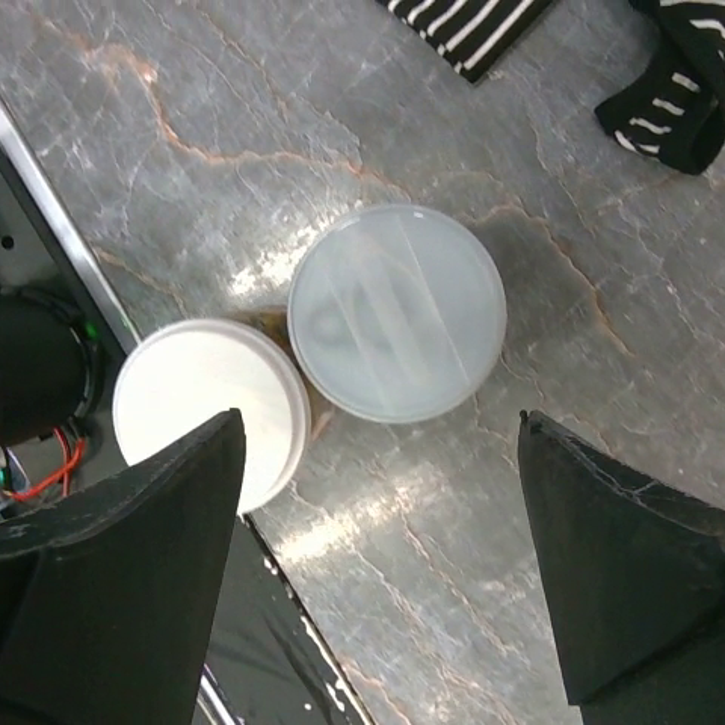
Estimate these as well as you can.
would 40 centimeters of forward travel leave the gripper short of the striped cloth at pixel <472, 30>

No.

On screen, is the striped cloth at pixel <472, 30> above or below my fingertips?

Above.

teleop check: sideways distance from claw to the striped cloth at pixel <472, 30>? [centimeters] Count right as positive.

3.5

